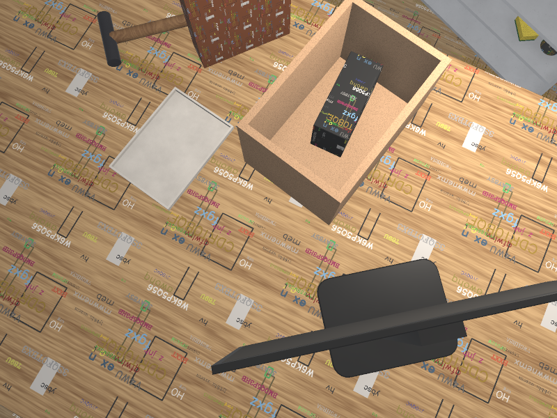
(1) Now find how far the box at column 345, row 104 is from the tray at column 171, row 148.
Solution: Roughly 13.2 inches
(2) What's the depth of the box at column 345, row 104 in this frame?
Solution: Roughly 32.3 inches
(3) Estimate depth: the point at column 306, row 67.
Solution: Roughly 31.4 inches
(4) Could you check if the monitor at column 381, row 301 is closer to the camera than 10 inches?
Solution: No
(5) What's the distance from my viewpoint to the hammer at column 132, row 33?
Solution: Roughly 36.7 inches
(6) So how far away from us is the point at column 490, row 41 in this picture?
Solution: Roughly 77.0 inches
